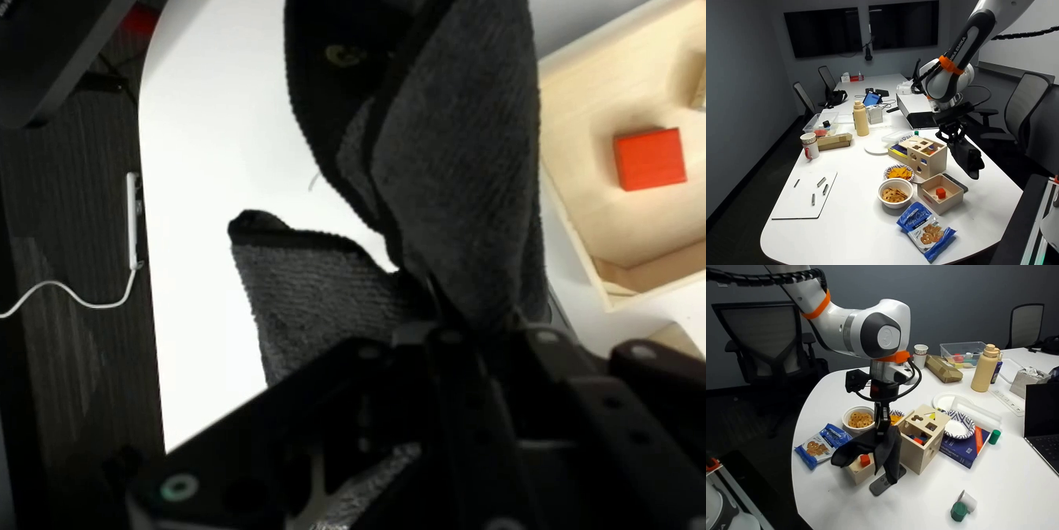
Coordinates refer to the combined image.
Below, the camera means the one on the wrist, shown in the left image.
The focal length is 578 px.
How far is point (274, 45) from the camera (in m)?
0.392
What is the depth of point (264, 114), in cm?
40.3
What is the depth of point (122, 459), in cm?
154.9
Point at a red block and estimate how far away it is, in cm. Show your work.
Position in the image: (651, 158)
Opposite edges: (645, 132), (653, 187)
Apparent span = √((653 - 645)² + (187 - 132)²) = 56 px
Real span ≈ 3.0 cm
Depth = focal length · real span / apparent span = 578 · 3.0 / 56 = 31.0 cm
